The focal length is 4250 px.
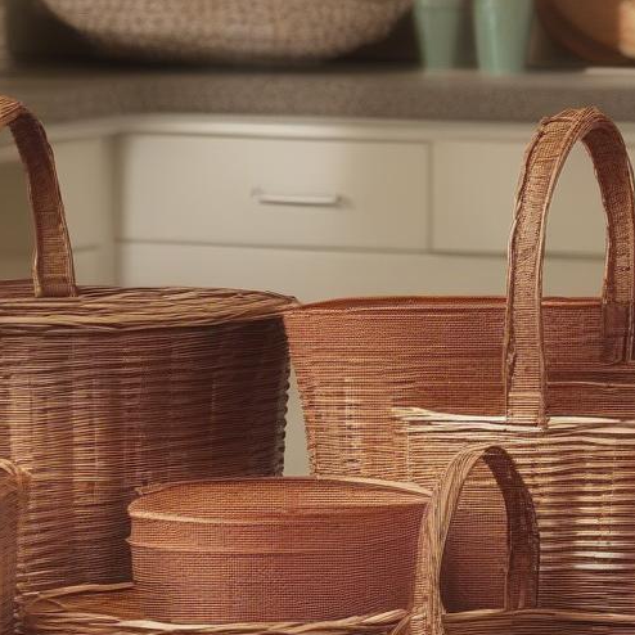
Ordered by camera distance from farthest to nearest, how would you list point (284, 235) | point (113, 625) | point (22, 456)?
point (284, 235) > point (22, 456) > point (113, 625)

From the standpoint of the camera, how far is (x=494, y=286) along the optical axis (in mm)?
5342

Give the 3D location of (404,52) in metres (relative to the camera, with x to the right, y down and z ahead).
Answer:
(0.13, -0.41, 6.55)

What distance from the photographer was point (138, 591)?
62.5 inches

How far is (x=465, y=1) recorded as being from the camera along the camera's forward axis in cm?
630

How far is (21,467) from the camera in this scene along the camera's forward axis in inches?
62.2

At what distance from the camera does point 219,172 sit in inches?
218

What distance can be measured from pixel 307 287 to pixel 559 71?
2.22ft

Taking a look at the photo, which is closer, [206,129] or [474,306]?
[474,306]

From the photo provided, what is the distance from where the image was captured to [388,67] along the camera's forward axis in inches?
251

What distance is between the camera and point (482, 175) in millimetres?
5287

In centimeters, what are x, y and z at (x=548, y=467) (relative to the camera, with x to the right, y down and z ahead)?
(9, 6, 158)

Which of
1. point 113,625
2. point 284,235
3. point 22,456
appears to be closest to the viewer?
point 113,625

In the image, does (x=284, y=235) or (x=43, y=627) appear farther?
(x=284, y=235)

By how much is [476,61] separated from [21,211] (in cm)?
121

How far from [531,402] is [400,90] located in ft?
12.4

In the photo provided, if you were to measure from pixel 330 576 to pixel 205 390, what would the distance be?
12.7 inches

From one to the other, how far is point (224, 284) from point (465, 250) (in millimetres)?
391

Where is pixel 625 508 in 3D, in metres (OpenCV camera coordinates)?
(0.11, 0.07, 1.57)

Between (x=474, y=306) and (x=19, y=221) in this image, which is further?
(x=19, y=221)

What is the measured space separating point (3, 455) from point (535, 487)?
11.8 inches

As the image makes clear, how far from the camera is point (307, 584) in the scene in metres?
1.53

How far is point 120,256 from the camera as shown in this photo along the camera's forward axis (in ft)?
18.5
